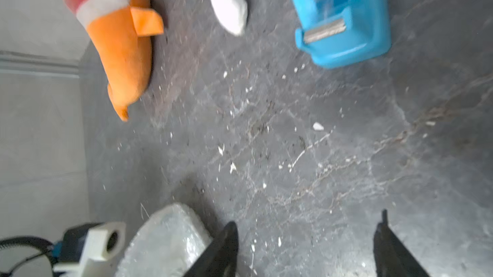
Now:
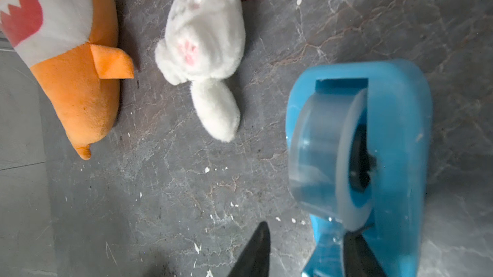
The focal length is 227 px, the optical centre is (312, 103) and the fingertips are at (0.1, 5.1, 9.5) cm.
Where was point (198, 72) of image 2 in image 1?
out of view
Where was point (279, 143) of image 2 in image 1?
[278, 14]
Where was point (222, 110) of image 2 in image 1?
out of view
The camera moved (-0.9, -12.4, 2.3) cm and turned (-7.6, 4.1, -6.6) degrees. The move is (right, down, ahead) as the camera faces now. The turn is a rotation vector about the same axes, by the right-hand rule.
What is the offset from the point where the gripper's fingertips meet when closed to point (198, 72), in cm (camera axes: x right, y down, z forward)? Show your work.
Match in image 1: out of view, so can't triangulate
Estimated depth ~ 13.8 cm
Right of the camera ~ -6.9 cm
Down from the camera ~ -1.7 cm
From the fingertips = (right, down, depth) - fingertips = (-6.9, -1.7, 13.8) - (0.1, 5.1, 9.5) = (-7.0, -6.8, 4.3) cm
If I closed now, would that point be between the fingertips? no
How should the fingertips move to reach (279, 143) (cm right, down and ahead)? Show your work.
Match in image 1: (278, 14)
Lens distortion: small
Corrected for the turn = (278, 14) rotated by (7.6, -4.1, 6.6) degrees = (272, -29)
Shift in y = -29 - 143 = -172 px
Pixels from centre = -29 - 103 = -132 px
Depth = (focal length * move down - pixels from centre * move ahead) / shift = (227 * (-12.4) - (-132) * 2.3) / (-172) = (-2814.8 - (-303.6)) / (-172) = -2511.2 / (-172) = 14.6 cm
Right of the camera ~ -2.1 cm
Down from the camera ~ 2.4 cm
From the fingertips = (right, down, depth) - fingertips = (-2.1, 2.4, 14.6) - (0.1, 5.1, 9.5) = (-2.2, -2.7, 5.1) cm
If I closed now, would that point be between the fingertips? no
